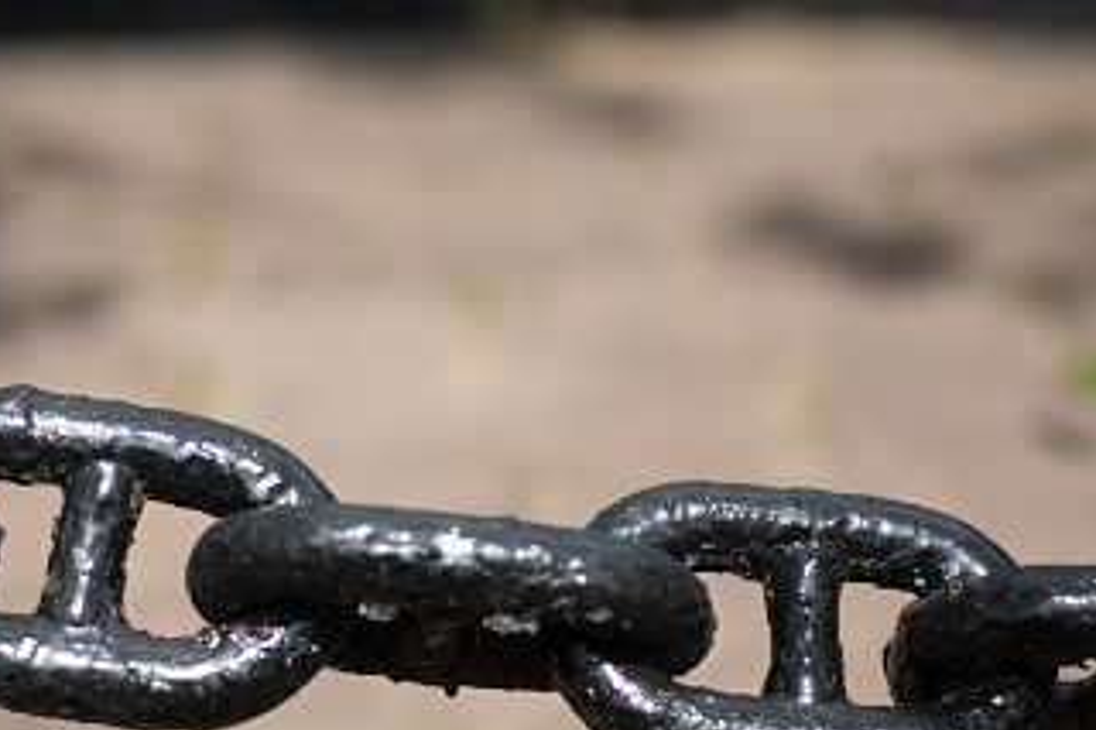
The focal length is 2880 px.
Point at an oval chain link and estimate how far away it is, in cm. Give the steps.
Position in the image: (450, 587)
Endpoints: (190, 560), (710, 615)
Span in pixels = sqrt((710 - 190)**2 + (615 - 560)**2) = 523 px
Real span ~ 11.0 cm
Depth = focal length * real span / span in pixels = 2880 * 11.0 / 523 = 60.6 cm
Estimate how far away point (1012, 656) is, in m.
0.624
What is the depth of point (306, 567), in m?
0.603
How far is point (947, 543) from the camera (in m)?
0.648
